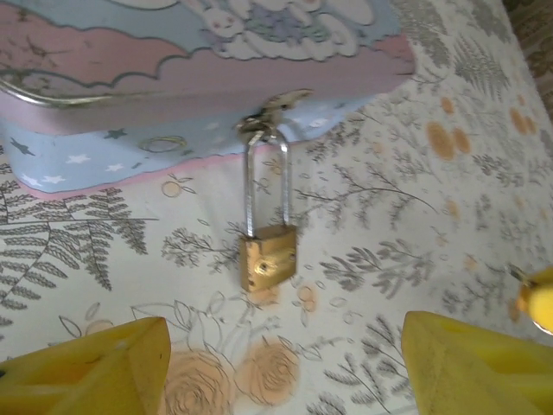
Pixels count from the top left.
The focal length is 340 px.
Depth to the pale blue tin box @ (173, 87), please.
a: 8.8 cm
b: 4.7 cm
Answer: a: 8.8 cm
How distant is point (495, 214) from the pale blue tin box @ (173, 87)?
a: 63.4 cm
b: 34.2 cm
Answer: b: 34.2 cm
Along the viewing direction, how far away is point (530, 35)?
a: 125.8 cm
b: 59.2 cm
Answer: b: 59.2 cm
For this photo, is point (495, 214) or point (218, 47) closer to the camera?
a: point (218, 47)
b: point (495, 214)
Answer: a: point (218, 47)
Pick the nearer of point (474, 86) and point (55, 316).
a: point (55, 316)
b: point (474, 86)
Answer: a: point (55, 316)
